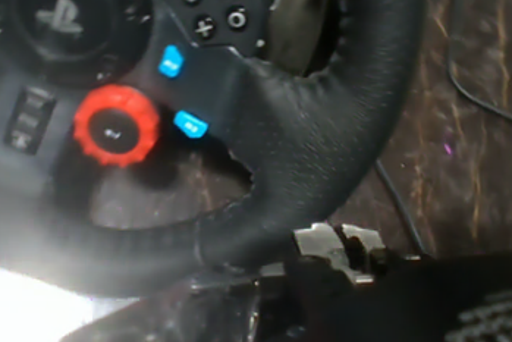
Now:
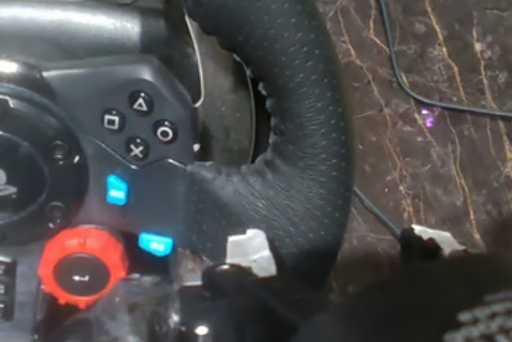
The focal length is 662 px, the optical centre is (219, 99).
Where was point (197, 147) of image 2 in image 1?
[261, 43]
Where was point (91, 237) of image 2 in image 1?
[134, 98]
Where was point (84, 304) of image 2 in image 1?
[106, 160]
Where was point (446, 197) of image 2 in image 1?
[457, 190]
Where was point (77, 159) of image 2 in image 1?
[145, 19]
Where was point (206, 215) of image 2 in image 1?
[246, 111]
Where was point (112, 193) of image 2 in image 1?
[166, 63]
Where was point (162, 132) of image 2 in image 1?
[234, 18]
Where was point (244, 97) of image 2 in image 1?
[313, 17]
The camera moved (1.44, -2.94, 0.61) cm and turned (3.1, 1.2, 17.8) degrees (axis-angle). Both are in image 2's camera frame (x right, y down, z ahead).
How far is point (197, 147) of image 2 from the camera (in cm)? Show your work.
Same point in image 1: (261, 43)
Lens distortion: small
With the camera's turn undone = (261, 43) rotated by (-3.1, -1.2, -17.8) degrees = (234, 70)
Disparity in y = 70 - 147 = -77 px
Pixels from centre = 70 - 99 = -29 px
Depth = (focal length * move down - pixels from centre * move ahead) / disparity = (662 * (-2.94) - (-29) * 0.61) / (-77) = (-1946.28 - (-17.69)) / (-77) = -1928.59 / (-77) = 25.0 cm
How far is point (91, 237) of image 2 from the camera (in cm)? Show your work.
Same point in image 1: (134, 98)
Lens distortion: small
With the camera's turn undone = (134, 98) rotated by (-3.1, -1.2, -17.8) degrees = (129, 162)
Disparity in y = 162 - 237 = -75 px
Pixels from centre = 162 - 99 = 63 px
Depth = (focal length * move down - pixels from centre * move ahead) / disparity = (662 * (-2.94) - 63 * 0.61) / (-75) = (-1946.28 - 38.43) / (-75) = -1984.71 / (-75) = 26.5 cm
